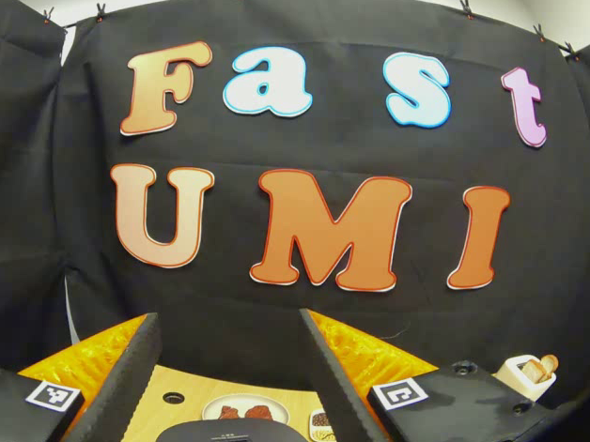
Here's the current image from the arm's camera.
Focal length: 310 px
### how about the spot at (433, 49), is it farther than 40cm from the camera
Yep

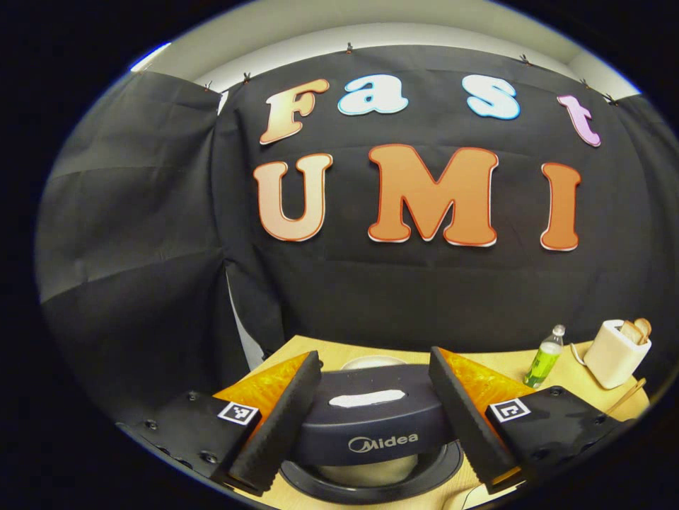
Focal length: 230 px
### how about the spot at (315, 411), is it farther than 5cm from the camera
Yep

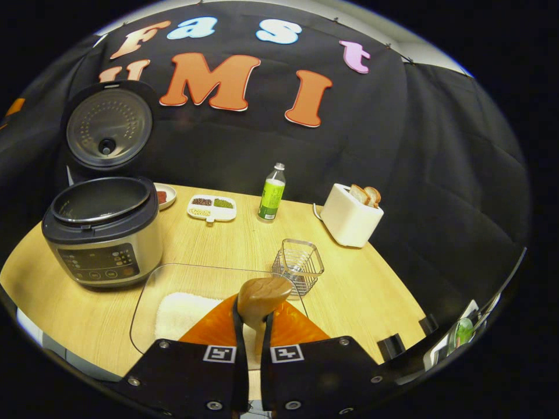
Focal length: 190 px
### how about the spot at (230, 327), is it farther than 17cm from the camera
Nope

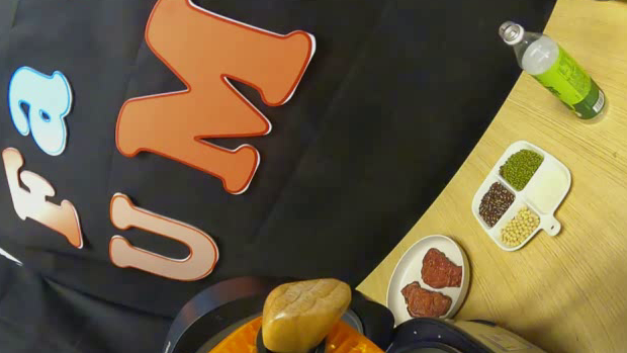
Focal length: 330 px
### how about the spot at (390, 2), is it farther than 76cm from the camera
Nope

